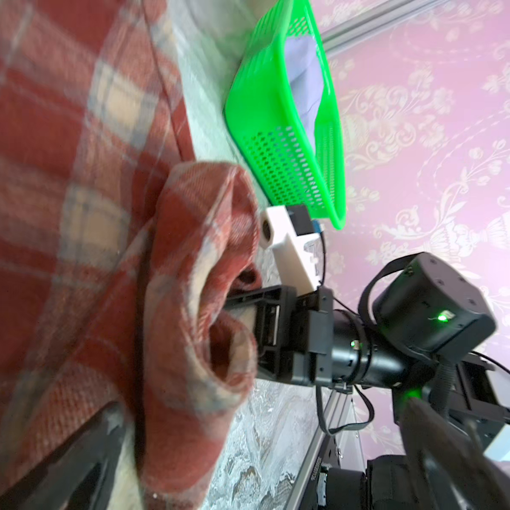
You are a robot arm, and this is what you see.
<question>Compute the up-down displacement of the lavender-grey skirt at (304, 75) from the gripper's pointing axis in the tool frame. In cm, please.</question>
<answer>11.1 cm up.</answer>
<question>Compute the up-down displacement of the green basket at (283, 145) from the gripper's pointing axis in the tool frame. In cm, please.</question>
<answer>3.8 cm up.</answer>
<question>how much left or right till im lined up with the green basket at (283, 145)
In cm, please.</question>
<answer>2.3 cm to the right.</answer>
<question>How far does the hand need to go straight ahead to be even with the lavender-grey skirt at (304, 75)? In cm, please.</question>
<answer>~38.1 cm.</answer>
<question>Lateral shift needed to align the end effector with the lavender-grey skirt at (304, 75)? In cm, please.</question>
<answer>5.5 cm to the right.</answer>
